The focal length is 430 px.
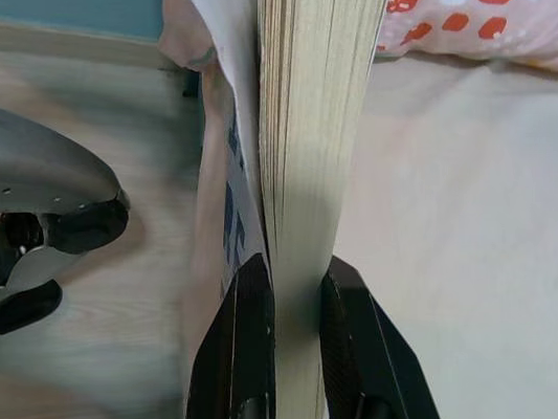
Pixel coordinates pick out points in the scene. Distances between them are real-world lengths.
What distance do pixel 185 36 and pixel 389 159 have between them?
0.191m

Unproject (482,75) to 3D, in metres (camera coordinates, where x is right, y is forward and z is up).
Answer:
(0.203, 0.439, 0.134)

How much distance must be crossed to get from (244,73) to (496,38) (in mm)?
398

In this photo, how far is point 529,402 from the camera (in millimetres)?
261

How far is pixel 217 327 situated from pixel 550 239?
13.32 inches

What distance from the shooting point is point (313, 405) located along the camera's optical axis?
10.8cm

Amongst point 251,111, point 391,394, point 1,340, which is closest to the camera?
point 391,394

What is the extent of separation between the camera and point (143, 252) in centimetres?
73.4

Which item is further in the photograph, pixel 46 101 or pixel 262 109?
pixel 46 101

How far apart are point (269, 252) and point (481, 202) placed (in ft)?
0.978

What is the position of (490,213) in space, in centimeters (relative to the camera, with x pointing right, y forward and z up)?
(16.1, 33.5, -0.3)

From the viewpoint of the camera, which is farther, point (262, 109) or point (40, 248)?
point (40, 248)

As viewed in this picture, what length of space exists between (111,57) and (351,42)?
0.945 metres

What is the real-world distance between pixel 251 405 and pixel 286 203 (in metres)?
0.036

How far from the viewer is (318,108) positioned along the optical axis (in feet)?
0.265

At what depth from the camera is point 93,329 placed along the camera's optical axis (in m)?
0.643

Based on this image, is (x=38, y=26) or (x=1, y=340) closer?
(x=1, y=340)

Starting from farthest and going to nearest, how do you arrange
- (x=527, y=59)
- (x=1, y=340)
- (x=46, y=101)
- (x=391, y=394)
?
(x=46, y=101)
(x=1, y=340)
(x=527, y=59)
(x=391, y=394)

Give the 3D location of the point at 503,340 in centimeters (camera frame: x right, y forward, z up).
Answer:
(14.2, 27.8, -8.3)

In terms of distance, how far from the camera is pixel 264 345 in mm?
73

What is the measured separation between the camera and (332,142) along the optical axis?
0.271 feet

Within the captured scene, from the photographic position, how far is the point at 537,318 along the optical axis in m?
0.294

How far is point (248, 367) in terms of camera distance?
69mm
